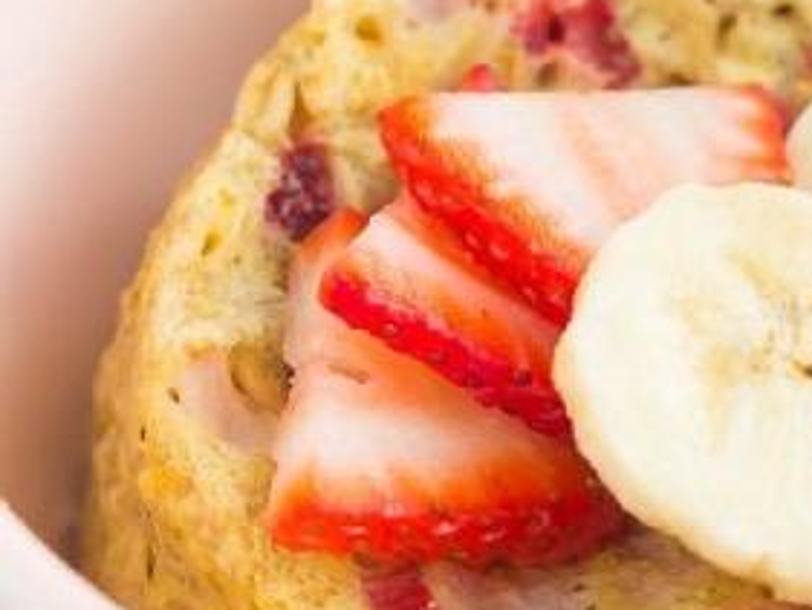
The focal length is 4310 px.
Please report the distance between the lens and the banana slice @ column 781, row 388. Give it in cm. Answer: The range from the camera to the banana slice @ column 781, row 388 is 28.0 cm.
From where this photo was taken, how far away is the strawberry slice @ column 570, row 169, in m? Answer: The estimated depth of the strawberry slice @ column 570, row 169 from the camera is 0.292 m.
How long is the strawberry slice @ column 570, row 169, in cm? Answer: The longest visible dimension of the strawberry slice @ column 570, row 169 is 2.6 cm.
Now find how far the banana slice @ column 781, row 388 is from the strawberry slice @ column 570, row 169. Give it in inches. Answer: The strawberry slice @ column 570, row 169 and the banana slice @ column 781, row 388 sit about 0.9 in from each other.
